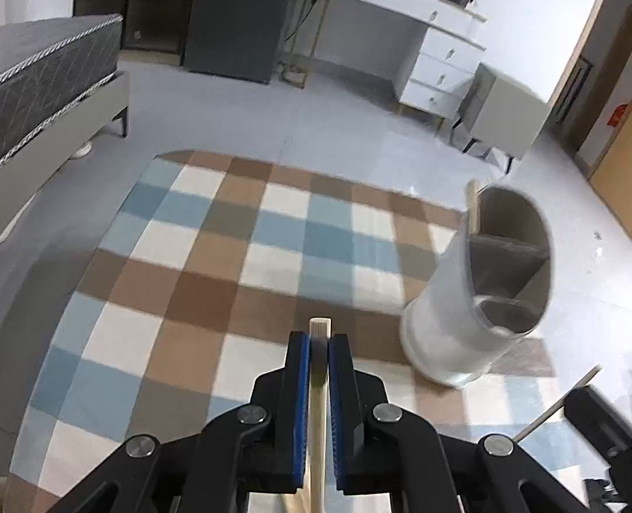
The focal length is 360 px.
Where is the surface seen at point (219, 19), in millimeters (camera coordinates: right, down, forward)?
(-471, -1158, 1430)

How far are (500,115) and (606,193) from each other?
5.207ft

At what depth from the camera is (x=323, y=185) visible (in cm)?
53.4

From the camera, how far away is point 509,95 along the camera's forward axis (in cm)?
147.5

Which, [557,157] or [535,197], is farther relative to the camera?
[557,157]

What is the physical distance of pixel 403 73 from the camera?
1.812m

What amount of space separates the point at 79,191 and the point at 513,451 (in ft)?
3.625

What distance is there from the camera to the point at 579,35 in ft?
5.249

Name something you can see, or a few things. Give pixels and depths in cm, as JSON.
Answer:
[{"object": "checked desk", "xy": [225, 268], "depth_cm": 37.6}]

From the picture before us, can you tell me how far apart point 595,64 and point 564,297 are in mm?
3747

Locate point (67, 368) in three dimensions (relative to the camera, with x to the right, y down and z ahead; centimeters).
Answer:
(-21.8, 9.8, 24.8)

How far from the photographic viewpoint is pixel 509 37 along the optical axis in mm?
1725

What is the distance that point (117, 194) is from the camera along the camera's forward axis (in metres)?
0.898

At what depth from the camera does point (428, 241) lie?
50.6cm

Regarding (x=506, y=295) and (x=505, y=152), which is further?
(x=505, y=152)

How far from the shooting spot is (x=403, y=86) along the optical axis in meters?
1.750

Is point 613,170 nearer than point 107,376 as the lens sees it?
No

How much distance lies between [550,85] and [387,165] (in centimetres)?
167.8
